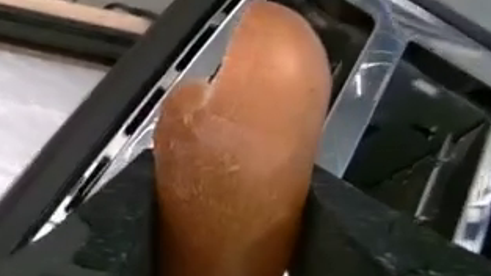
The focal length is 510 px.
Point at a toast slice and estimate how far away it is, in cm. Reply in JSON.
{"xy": [237, 138], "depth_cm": 8.0}
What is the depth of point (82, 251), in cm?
6.4
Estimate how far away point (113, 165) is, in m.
0.136
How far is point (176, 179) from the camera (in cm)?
8.4
